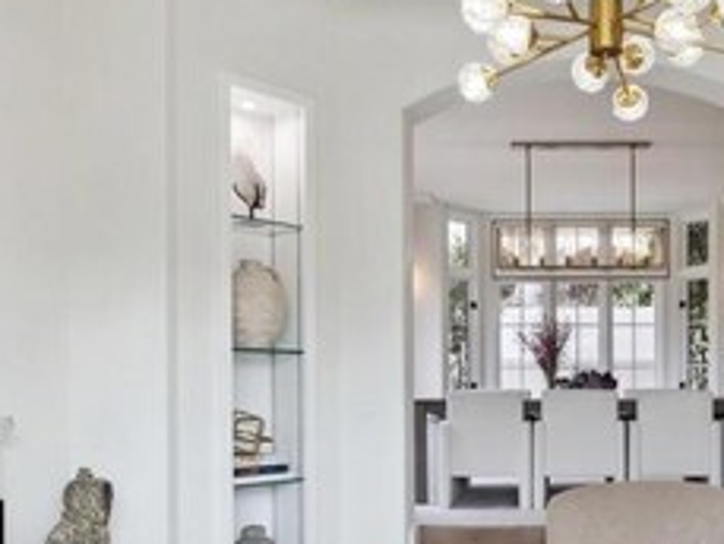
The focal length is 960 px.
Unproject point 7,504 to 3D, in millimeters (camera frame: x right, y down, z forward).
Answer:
(-1247, 865, 3770)

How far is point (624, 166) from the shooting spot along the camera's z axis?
8.89 metres

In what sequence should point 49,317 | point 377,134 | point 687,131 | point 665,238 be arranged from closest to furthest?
point 49,317 → point 377,134 → point 687,131 → point 665,238

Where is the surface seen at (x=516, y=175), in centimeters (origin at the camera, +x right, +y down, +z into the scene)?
(152, -92, 929)

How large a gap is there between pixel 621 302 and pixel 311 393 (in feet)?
22.2

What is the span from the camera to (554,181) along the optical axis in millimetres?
9498

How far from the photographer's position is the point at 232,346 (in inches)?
175

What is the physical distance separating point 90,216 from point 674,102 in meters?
4.50

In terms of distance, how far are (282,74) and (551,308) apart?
21.8ft

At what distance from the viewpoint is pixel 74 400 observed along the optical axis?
416 centimetres

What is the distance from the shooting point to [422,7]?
4878mm

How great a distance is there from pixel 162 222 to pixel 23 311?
63 cm

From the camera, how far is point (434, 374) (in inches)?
401

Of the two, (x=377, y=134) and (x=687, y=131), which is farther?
(x=687, y=131)

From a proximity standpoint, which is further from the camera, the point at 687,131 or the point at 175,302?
the point at 687,131

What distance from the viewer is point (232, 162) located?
15.3ft

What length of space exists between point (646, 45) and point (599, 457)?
4070 millimetres

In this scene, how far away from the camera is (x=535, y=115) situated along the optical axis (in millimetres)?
7391

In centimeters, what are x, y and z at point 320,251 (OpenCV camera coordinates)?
(-16, -8, 481)

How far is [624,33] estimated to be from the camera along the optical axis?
2.62 metres

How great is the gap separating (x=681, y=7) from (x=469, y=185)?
7397 millimetres

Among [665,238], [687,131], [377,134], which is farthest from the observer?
[665,238]

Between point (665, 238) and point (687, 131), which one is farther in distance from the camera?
point (665, 238)
